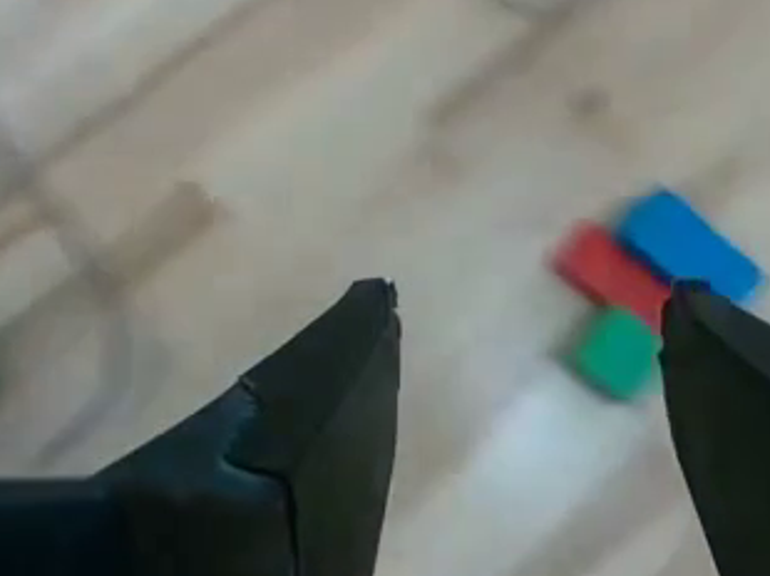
If y counts upward from the bottom of the image, does max(y of the green block at pixel x=614, y=356, y of the blue block at pixel x=664, y=232) equal the y of the green block at pixel x=614, y=356? No.
Placing a thin print of this photo face down on a lightbox and looking down through the paper, which side would the blue block at pixel x=664, y=232 appear on: left or right? Left.
